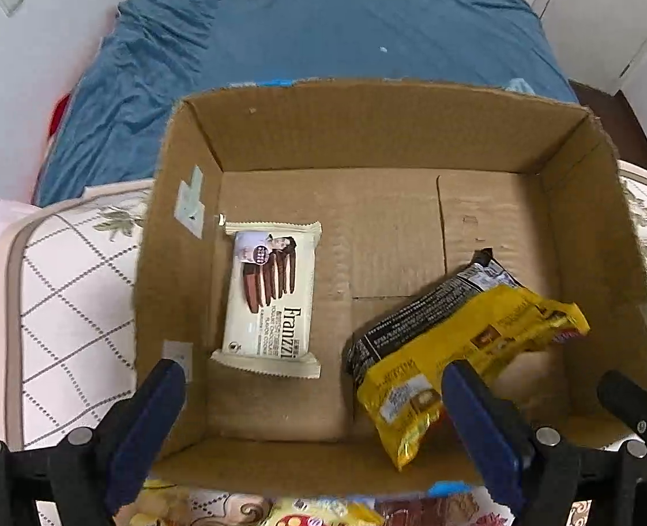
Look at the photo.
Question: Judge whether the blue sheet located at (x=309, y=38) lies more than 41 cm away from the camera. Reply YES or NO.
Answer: YES

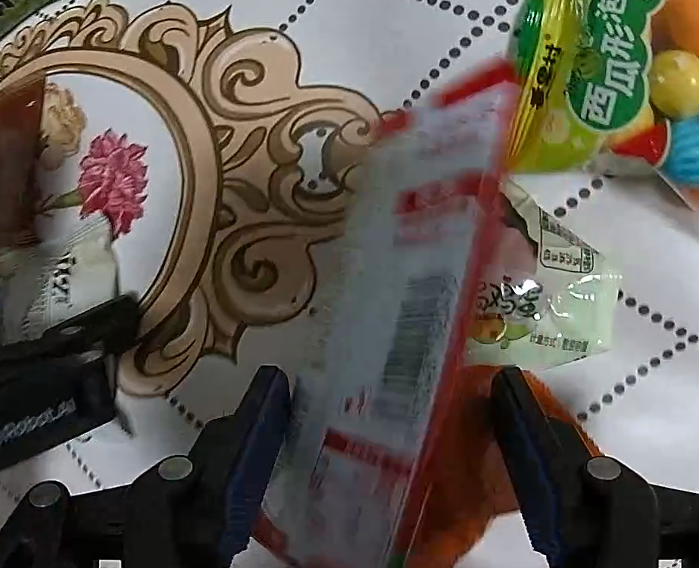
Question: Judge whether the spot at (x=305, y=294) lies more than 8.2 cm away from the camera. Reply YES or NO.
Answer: YES

